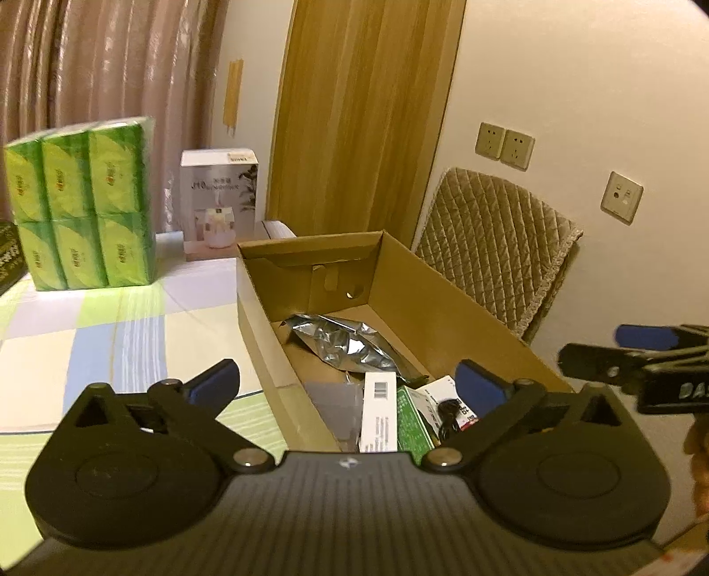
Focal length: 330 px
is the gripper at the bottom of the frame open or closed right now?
open
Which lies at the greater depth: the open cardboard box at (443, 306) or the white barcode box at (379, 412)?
the open cardboard box
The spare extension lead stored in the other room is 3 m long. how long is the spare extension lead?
3 m
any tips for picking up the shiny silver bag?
Pinch a loose fold gently and lift slowly so the foil doesn't tear or slip.
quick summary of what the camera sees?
A gripper is in front of an open cardboard box of mixed items on a table, with green packs stacked to the left and a quilted chair back and wall sockets behind.
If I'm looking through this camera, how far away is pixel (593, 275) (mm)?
590 mm
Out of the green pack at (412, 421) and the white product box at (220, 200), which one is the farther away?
the white product box
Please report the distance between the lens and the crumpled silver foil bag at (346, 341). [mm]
383 mm
